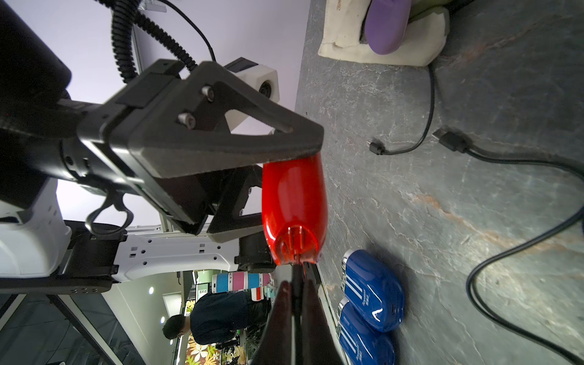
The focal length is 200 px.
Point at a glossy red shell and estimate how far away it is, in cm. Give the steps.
Position in the image: (293, 208)
Endpoints: (261, 211), (327, 207)
Size in pixels = √((327 - 261)² + (211 - 207)²) = 66 px
True size ≈ 2.9 cm
Distance from the camera = focal length × true size / size in pixels = 200 × 2.9 / 66 = 8.8 cm
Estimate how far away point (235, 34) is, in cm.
47.5
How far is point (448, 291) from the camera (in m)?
0.15
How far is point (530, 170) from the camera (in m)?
0.11
